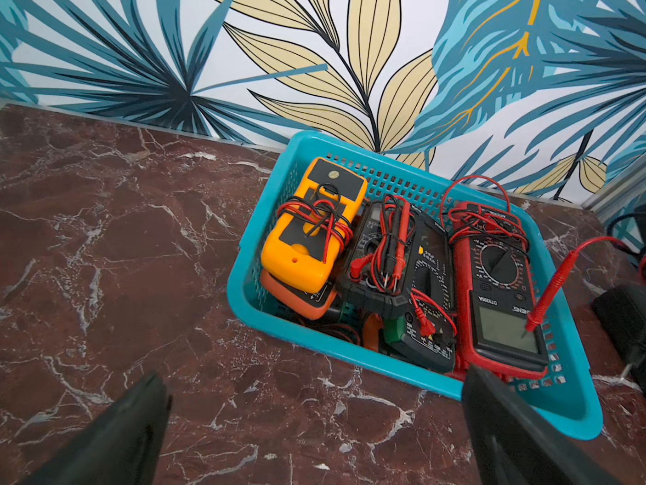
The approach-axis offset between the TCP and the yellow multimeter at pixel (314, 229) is 18.8 cm.
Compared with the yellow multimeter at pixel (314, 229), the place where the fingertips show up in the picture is lower.
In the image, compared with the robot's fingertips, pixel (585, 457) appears lower.
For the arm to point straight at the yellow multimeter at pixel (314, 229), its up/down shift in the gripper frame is 6.1 cm down.
